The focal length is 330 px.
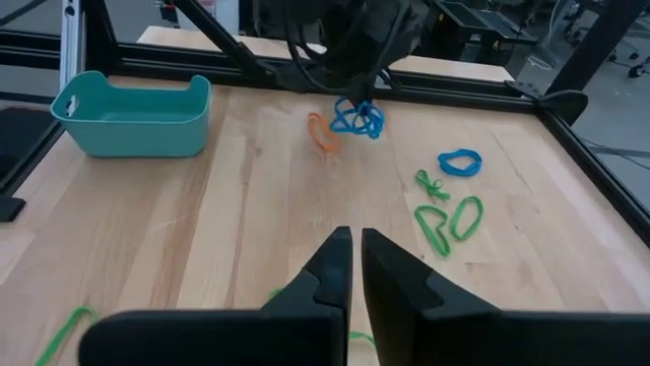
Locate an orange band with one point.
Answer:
[322,132]

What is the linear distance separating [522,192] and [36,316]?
53.3 cm

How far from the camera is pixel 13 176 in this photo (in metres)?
0.340

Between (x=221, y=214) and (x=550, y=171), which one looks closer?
(x=221, y=214)

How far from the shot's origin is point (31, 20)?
207.2cm

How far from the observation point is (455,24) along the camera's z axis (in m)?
2.012

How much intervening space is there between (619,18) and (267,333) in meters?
1.989

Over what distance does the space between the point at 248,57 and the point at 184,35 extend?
20.6 cm

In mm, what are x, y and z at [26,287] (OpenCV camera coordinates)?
(-248, 84, 268)

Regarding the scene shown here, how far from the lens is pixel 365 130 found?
459 millimetres

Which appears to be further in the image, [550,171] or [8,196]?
[550,171]

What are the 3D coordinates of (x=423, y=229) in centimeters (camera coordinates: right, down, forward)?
(10.9, 5.0, 37.1)

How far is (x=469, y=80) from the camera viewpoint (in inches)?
23.84

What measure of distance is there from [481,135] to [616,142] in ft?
7.853

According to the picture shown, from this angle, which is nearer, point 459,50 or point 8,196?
point 8,196

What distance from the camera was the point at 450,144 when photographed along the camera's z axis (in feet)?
1.616

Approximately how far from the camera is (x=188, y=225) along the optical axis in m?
0.332

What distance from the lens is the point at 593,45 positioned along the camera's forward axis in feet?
4.966
